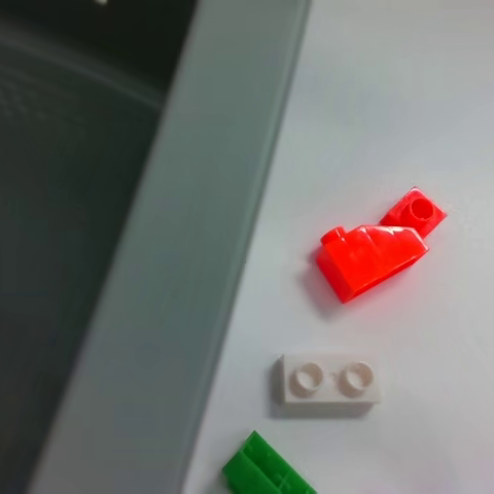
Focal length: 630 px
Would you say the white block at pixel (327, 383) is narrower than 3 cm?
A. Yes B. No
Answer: A
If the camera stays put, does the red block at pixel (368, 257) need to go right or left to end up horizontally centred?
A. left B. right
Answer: A
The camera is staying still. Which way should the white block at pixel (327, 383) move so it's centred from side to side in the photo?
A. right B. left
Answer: B
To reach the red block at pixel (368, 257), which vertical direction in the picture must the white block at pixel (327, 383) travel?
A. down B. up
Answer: B
